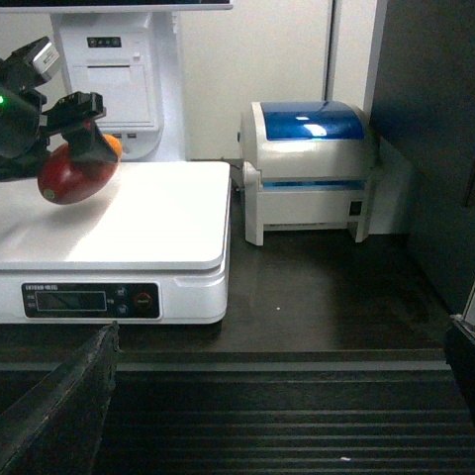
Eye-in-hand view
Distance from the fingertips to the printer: 429 millimetres.
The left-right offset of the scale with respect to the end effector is 146 millimetres to the left.
